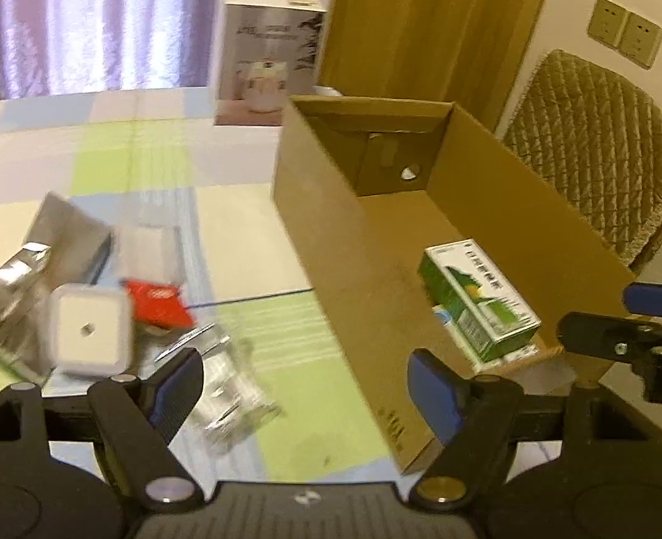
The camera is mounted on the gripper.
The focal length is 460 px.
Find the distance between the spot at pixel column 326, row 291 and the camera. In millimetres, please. 401 millimetres.
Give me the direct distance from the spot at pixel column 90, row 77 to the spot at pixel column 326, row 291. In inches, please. 54.2 inches.
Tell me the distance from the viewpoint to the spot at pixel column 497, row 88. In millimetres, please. 963 millimetres.
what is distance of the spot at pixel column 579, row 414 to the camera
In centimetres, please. 7.9 centimetres.
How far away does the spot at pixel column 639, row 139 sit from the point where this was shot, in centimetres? 66.2 centimetres.
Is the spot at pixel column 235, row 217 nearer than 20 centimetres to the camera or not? No.
